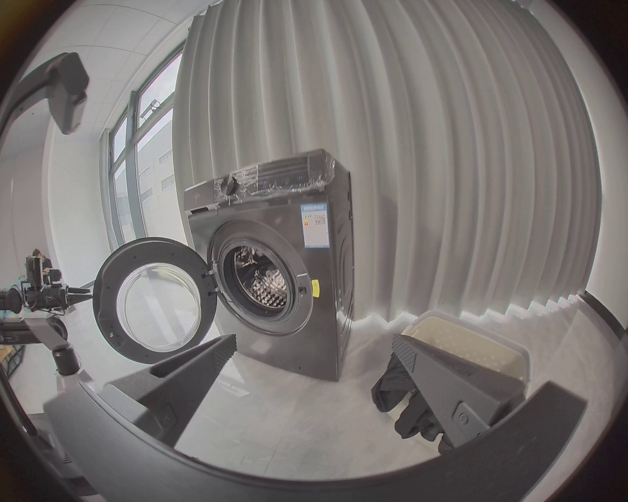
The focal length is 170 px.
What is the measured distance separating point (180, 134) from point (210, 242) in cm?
107.5

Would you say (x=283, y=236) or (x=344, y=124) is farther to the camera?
(x=344, y=124)

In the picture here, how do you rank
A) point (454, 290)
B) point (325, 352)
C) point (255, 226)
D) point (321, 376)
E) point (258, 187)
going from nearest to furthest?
point (258, 187) → point (255, 226) → point (325, 352) → point (321, 376) → point (454, 290)

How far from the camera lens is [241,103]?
753 mm

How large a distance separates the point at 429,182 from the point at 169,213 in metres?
2.229

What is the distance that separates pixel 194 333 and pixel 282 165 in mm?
627

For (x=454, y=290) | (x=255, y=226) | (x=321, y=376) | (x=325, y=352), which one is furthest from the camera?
(x=454, y=290)

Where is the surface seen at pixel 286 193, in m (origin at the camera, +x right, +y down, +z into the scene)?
(-0.071, -0.144, 0.412)

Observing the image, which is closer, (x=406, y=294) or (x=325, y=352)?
(x=325, y=352)

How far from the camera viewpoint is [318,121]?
72.1cm

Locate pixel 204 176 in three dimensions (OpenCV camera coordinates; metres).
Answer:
(-0.744, -0.505, 0.982)

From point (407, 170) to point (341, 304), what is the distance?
2.160 ft

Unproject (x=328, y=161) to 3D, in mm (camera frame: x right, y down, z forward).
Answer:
(33, -213, 375)

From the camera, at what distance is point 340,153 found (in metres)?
0.749

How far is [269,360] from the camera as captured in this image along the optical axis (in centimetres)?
69.1

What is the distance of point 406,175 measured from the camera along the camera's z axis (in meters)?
0.685

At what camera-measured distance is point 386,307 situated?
2.943ft

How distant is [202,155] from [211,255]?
0.818 metres

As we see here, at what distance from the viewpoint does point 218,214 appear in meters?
0.515

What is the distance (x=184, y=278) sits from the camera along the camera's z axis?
1.681 feet

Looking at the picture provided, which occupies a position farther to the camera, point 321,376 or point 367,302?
point 367,302

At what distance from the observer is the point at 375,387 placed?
0.364m

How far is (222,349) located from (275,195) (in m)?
0.400
